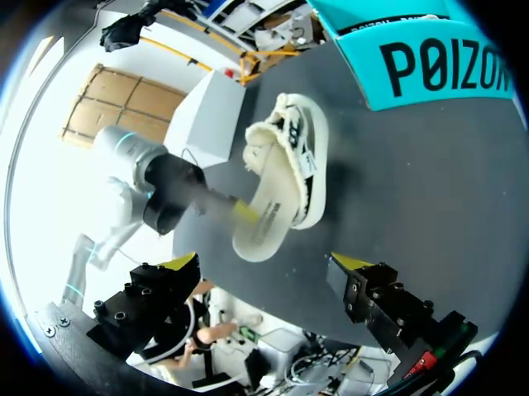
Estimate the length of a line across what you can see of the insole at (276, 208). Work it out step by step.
True size ~ 6.1 cm
Edges: (253, 198), (293, 215)
Size in the image = sqrt((293 - 253)**2 + (215 - 198)**2) = 43 px
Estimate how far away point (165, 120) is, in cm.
129.5
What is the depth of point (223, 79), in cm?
47.5
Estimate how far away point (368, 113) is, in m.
0.24
